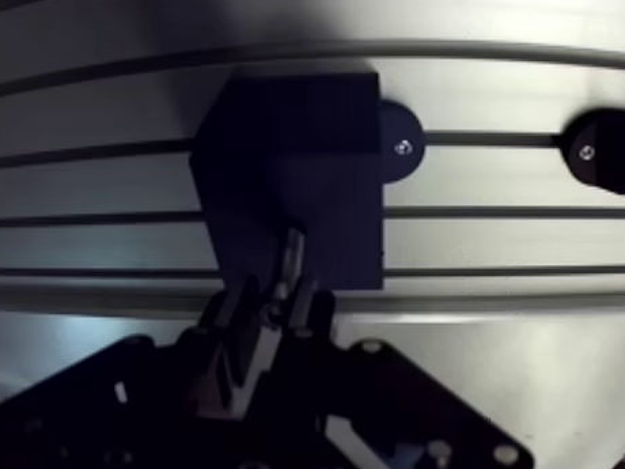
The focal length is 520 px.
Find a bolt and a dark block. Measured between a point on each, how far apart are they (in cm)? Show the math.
Bolt: pixel (586, 154), depth ≈ 25.3 cm
Dark block: pixel (287, 144), depth ≈ 19.5 cm
Gap across the image ≈ 14.4 cm
Depth gap = 25.3 - 19.5 = 5.8 cm
Straight-line distance = √(gap across the image² + depth gap²) = √(14.4² + 5.8²) = 15.5 cm
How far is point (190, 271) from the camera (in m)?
0.339
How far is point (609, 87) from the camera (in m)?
0.238
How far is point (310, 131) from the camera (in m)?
0.201
